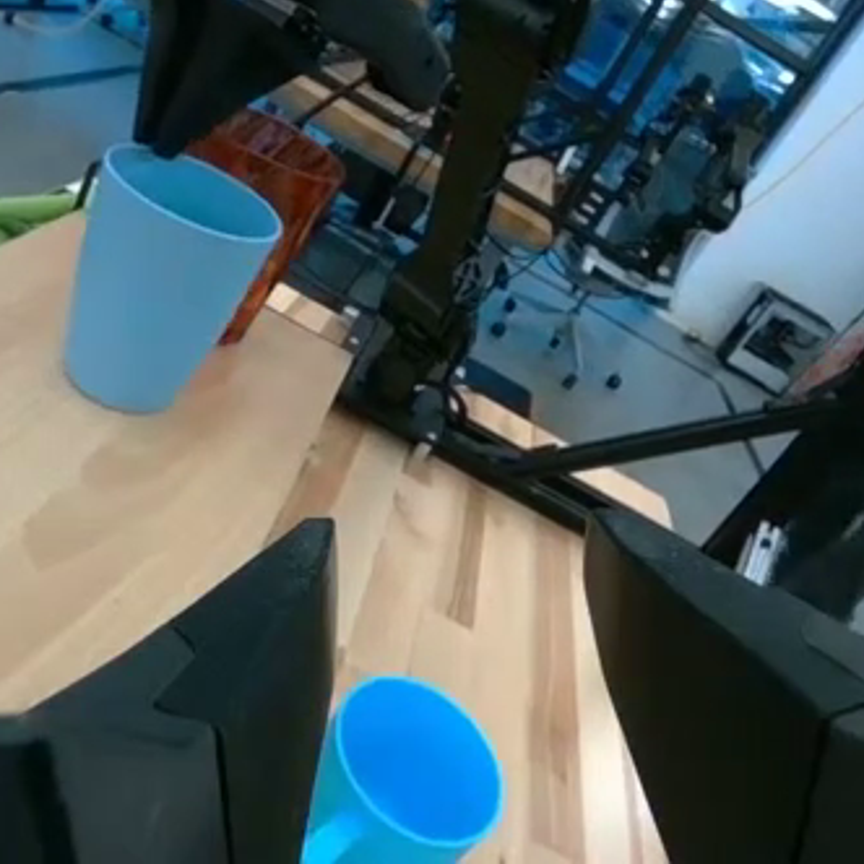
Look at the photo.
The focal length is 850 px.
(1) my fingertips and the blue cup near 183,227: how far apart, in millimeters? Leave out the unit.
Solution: 255
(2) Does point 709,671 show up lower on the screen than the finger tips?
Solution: yes
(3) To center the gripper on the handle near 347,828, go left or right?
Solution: left
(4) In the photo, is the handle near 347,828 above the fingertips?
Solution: no
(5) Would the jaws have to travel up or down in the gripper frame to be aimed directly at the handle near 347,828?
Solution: down
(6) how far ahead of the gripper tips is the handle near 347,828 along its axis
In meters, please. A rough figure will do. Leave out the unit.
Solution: 0.17
